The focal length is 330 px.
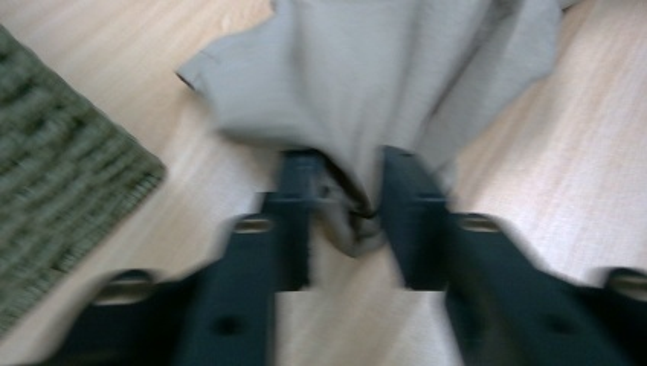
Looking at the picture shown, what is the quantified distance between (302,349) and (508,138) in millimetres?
139

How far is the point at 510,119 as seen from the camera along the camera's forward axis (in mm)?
171

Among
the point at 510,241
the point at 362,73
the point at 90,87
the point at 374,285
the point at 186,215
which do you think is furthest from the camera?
the point at 90,87

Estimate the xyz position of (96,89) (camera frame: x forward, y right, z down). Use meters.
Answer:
(0.210, -0.145, -0.060)

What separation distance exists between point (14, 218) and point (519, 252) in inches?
6.54

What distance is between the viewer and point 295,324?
0.135m

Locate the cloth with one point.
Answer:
[359,115]

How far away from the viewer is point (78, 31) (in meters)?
0.242

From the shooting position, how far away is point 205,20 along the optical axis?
0.764 feet

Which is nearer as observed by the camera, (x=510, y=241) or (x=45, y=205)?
(x=510, y=241)

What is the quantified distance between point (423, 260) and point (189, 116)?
0.529 ft

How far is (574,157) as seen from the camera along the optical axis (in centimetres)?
15.8

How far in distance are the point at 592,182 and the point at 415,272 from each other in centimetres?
12.6

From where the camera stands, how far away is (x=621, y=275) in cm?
5.9

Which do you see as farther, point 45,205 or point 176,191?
point 176,191

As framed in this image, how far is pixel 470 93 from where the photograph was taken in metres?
0.154

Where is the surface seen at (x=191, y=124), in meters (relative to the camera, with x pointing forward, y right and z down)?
(0.189, -0.075, -0.034)

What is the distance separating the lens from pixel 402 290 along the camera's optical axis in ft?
0.450
